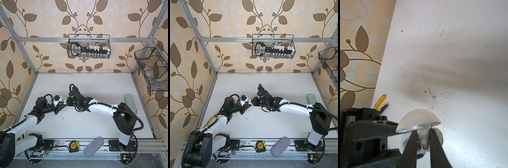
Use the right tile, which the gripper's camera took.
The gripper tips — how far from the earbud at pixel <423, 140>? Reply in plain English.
Distance from the fingertips to the earbud at pixel <423, 140>: 0.2 inches.
